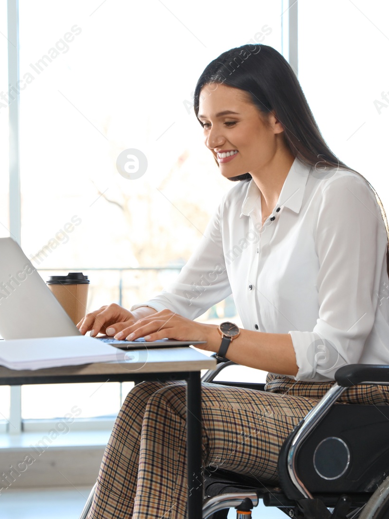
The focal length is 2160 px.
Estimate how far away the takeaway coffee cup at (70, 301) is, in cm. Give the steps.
Endpoints: (74, 272), (74, 323)
Physical size ≈ 10.5 cm
Apparent size = 323 - 272 = 51 px
Depth = focal length * physical size / apparent size = 2160 * 10.5 / 51 = 444.7 cm
